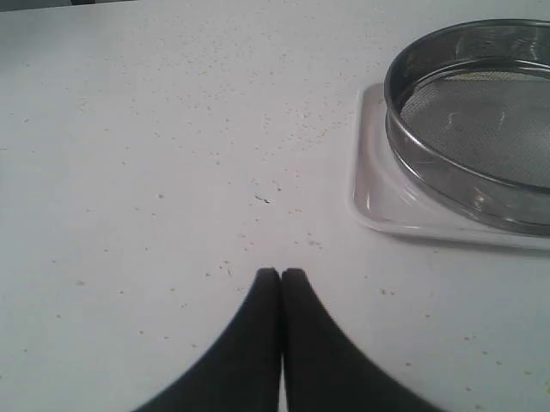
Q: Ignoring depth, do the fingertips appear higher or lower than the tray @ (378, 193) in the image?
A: The fingertips are lower in the image.
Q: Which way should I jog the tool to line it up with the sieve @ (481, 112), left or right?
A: Hmm, right.
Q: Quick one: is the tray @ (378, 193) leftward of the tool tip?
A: nope
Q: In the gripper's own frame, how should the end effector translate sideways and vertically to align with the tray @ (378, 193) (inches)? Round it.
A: It's 3 in right and 2 in down.
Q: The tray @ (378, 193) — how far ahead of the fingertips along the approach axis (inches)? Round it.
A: The tray @ (378, 193): 8 in.
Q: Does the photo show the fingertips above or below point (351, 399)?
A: In the photo, the fingertips are above point (351, 399).
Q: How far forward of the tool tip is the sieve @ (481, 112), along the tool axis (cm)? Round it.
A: Around 27 cm forward.
